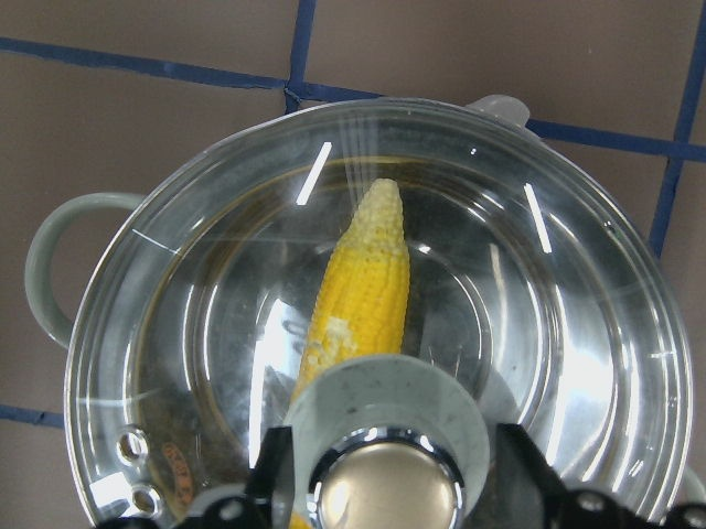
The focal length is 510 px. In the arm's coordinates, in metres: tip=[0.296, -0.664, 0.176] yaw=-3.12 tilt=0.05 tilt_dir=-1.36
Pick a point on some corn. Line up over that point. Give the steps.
Corn: at (361, 302)
Spot straight below the gripper: (392, 449)
Gap right in the picture ~ -0.009 m
Gap up in the picture ~ 0.036 m
Picture right, in the arm's axes = (cos(yaw), sin(yaw)) = (cos(-3.12), sin(-3.12)) = (-1.000, -0.022)
Picture up, in the arm's axes = (-sin(yaw), cos(yaw)) = (0.022, -1.000)
Move = gap right * picture right + gap up * picture up = -0.009 * (-1.000, -0.022) + 0.036 * (0.022, -1.000) = (0.010, -0.036) m
New position = tip + move = (0.296, -0.664) + (0.010, -0.036) = (0.306, -0.700) m
Length of the move = sqrt(0.010**2 + (-0.036)**2) = 0.037 m
Lined up before the move (within 0.02 m)? 0.037 >= 0.02, so no
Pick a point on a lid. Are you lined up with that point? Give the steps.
Lid: at (541, 303)
Spot straight below the gripper: (392, 449)
Gap right in the picture ~ 0.082 m
Gap up in the picture ~ 0.030 m
Picture right, in the arm's axes = (cos(yaw), sin(yaw)) = (cos(-3.12), sin(-3.12)) = (-1.000, -0.022)
Picture up, in the arm's axes = (-sin(yaw), cos(yaw)) = (0.022, -1.000)
Move = gap right * picture right + gap up * picture up = 0.082 * (-1.000, -0.022) + 0.030 * (0.022, -1.000) = (-0.081, -0.032) m
New position = tip + move = (0.296, -0.664) + (-0.081, -0.032) = (0.215, -0.696) m
Length of the move = sqrt((-0.081)**2 + (-0.032)**2) = 0.087 m
Lined up (within 0.02 m)? 0.087 >= 0.02, so no
